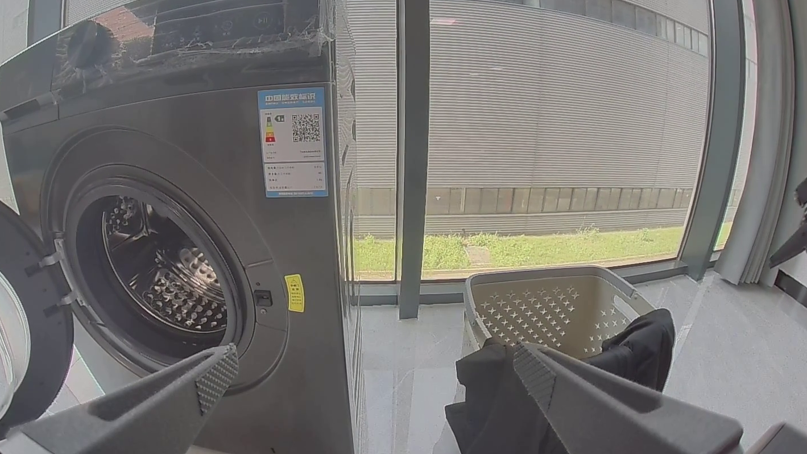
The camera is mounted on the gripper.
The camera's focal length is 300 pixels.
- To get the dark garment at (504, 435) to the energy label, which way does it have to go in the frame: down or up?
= up
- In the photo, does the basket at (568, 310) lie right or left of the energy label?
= right
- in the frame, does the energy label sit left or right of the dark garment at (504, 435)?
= left
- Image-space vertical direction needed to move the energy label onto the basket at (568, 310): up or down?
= down
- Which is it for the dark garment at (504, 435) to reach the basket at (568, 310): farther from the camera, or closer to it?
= farther
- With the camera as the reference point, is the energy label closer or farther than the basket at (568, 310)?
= closer
